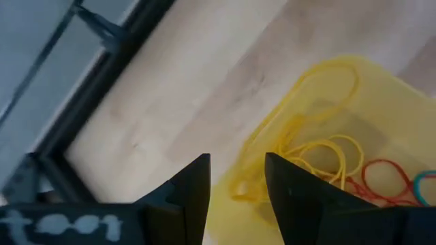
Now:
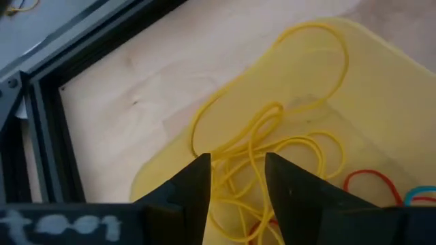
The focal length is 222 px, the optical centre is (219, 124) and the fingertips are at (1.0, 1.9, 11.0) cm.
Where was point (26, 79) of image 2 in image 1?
[37, 158]
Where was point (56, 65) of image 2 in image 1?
[57, 138]
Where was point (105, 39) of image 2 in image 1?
[89, 101]
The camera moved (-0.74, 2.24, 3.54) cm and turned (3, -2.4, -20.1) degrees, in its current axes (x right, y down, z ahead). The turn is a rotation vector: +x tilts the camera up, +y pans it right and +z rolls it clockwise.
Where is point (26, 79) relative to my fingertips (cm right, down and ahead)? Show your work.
Match in image 1: (37, 158)
Lens distortion: small
Corrected for the turn = (37, 158) rotated by (-3, 2.4, 20.1) degrees = (49, 107)
Disparity in y = 107 − 79 = 28 px
Pixels from centre = 107 − 124 = -17 px
Depth = (focal length × move down − pixels from centre × move ahead) / disparity = (222 × 2.24 − (-17) × 3.54) / 28 = (497.28 − (-60.18)) / 28 = 557.46 / 28 = 19.9 cm
Right of the camera ≈ -17.6 cm
Down from the camera ≈ -4.1 cm
From the fingertips = (right, down, depth) − fingertips = (-17.6, -4.1, 19.9) − (1.0, 1.9, 11.0) = (-18.6, -6.0, 8.9) cm
Between the fingers? no
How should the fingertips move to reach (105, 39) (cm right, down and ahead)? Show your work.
Match in image 1: (89, 101)
Lens distortion: small
Corrected for the turn = (89, 101) rotated by (-3, 2.4, 20.1) degrees = (115, 73)
Disparity in y = 73 − 39 = 34 px
Pixels from centre = 73 − 124 = -51 px
Depth = (focal length × move down − pixels from centre × move ahead) / disparity = (222 × 2.24 − (-51) × 3.54) / 34 = (497.28 − (-180.54)) / 34 = 677.82 / 34 = 19.9 cm
Right of the camera ≈ -10.3 cm
Down from the camera ≈ -7.8 cm
From the fingertips = (right, down, depth) − fingertips = (-10.3, -7.8, 19.9) − (1.0, 1.9, 11.0) = (-11.3, -9.7, 8.9) cm
Between the fingers? no
